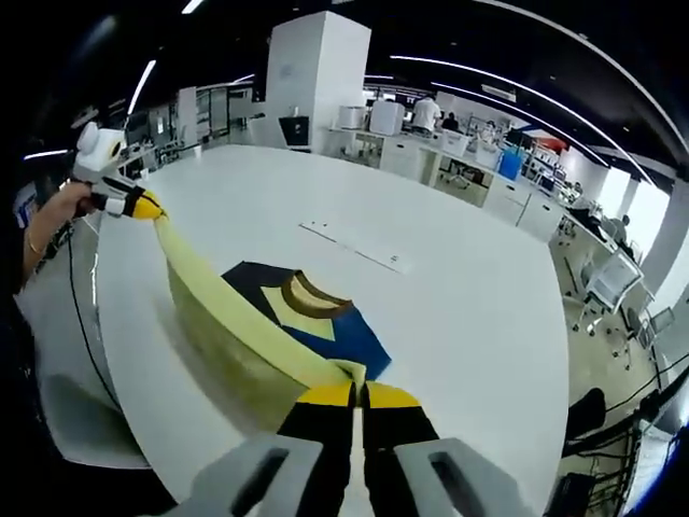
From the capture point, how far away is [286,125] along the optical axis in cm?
210.4

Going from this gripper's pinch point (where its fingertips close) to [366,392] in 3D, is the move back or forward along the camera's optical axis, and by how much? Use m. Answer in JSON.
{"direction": "back", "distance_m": 0.025}

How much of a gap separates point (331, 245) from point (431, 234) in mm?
281

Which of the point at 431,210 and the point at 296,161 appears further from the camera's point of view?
the point at 296,161

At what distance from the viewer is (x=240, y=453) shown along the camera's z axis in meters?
0.046

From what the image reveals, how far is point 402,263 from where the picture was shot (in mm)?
483

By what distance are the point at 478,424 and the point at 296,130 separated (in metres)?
2.870

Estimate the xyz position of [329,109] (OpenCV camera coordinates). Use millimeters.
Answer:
(-323, -2087, 2280)

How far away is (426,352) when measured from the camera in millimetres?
327

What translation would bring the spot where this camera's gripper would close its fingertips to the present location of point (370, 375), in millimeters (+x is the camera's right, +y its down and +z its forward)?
(9, 80, 157)

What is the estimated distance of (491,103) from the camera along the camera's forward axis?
3.893 m

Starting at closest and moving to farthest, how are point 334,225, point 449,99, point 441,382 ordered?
point 441,382 → point 334,225 → point 449,99

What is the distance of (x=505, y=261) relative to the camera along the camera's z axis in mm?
551

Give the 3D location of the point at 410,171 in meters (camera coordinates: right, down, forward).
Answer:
(0.566, -1.065, 2.114)

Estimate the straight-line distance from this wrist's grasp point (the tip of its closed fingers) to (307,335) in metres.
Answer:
0.215

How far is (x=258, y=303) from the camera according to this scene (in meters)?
0.354

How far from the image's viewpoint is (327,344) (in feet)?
1.040

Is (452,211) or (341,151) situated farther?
(341,151)

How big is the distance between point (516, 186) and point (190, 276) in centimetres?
229.2

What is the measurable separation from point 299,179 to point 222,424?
2.705 ft

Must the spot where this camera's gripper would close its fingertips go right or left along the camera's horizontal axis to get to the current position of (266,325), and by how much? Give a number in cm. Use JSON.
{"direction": "left", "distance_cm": 7.3}

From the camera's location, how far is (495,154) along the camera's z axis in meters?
1.634

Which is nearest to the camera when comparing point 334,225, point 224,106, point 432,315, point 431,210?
point 432,315

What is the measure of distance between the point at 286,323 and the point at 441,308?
0.275 metres

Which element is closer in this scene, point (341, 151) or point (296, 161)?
point (296, 161)

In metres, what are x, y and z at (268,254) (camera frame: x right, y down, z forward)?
(-0.185, -0.044, 0.457)

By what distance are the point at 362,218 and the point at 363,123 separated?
2244 millimetres
